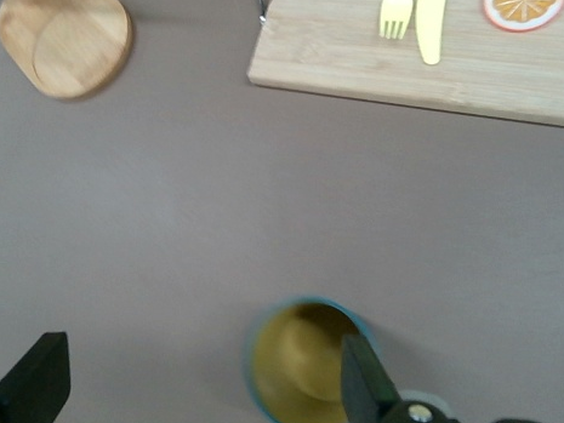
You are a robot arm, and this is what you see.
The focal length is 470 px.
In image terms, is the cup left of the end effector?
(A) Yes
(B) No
(B)
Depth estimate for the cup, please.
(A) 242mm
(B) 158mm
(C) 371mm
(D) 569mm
(C)
